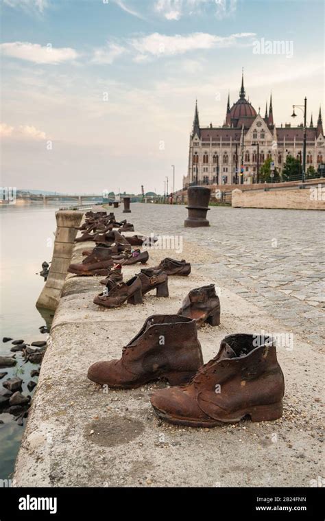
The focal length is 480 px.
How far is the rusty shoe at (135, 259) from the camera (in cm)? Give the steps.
Edges: (119, 261), (148, 256)
Real size across the line of sight ≈ 37.6 cm
Apparent size = √((148 − 119)² + (261 − 256)²) = 29 px
Depth = focal length × real size ÷ apparent size = 480 × 37.6 ÷ 29 = 622.3 cm
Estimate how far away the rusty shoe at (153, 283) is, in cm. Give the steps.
Edges: (139, 277), (168, 277)
Real size across the line of sight ≈ 25.5 cm
Apparent size = 168 − 139 = 29 px
Depth = focal length × real size ÷ apparent size = 480 × 25.5 ÷ 29 = 422.1 cm
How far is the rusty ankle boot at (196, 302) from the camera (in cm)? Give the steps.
Edges: (177, 312), (220, 312)
Real size across the line of sight ≈ 29.8 cm
Apparent size = 220 − 177 = 43 px
Depth = focal length × real size ÷ apparent size = 480 × 29.8 ÷ 43 = 332.7 cm
